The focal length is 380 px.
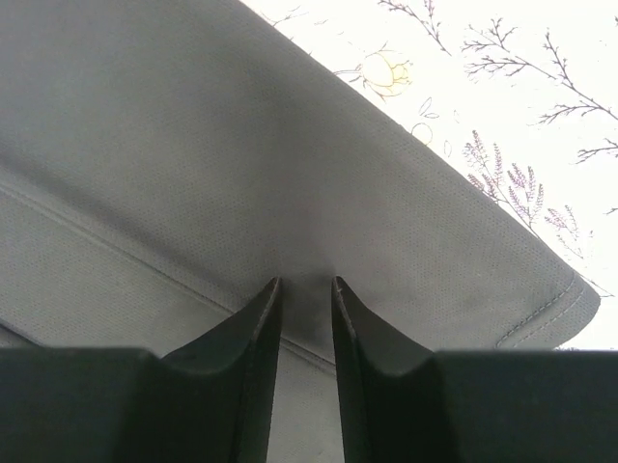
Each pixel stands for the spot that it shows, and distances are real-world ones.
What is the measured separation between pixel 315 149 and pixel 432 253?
0.206 ft

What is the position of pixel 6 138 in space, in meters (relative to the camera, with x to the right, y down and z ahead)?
(-0.106, -0.034, 0.131)

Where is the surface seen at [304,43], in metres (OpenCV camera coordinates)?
(-0.002, -0.066, 0.130)

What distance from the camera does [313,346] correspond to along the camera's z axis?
0.164 m

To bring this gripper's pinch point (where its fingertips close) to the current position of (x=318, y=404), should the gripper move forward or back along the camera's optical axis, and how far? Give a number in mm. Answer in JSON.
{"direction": "forward", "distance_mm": 21}

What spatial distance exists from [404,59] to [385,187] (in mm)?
46

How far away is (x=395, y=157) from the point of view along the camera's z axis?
14.3 cm

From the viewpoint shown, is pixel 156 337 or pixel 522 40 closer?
pixel 522 40

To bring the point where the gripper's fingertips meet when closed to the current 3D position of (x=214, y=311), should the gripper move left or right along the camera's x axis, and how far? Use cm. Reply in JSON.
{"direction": "left", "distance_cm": 3.8}

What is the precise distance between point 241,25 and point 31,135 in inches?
3.29

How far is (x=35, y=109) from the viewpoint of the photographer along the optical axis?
13.0 centimetres

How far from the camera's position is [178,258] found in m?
0.150

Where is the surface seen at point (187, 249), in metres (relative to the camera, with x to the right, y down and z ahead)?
(-0.048, 0.005, 0.149)

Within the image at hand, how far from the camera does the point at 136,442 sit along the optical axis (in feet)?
0.112

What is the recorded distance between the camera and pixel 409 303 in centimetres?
15.9

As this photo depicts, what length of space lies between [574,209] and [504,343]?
65 millimetres

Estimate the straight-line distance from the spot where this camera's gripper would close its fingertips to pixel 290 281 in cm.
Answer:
0.9

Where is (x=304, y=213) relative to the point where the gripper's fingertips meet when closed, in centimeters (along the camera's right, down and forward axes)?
(0.0, -2.8, -0.1)

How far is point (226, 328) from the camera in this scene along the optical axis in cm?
9.2

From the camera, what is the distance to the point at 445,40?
0.443 feet

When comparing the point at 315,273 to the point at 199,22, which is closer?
the point at 199,22

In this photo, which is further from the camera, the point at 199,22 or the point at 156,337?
the point at 156,337

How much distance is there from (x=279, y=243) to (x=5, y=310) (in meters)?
0.109

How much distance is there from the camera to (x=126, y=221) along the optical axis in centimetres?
14.5

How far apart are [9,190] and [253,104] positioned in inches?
3.75
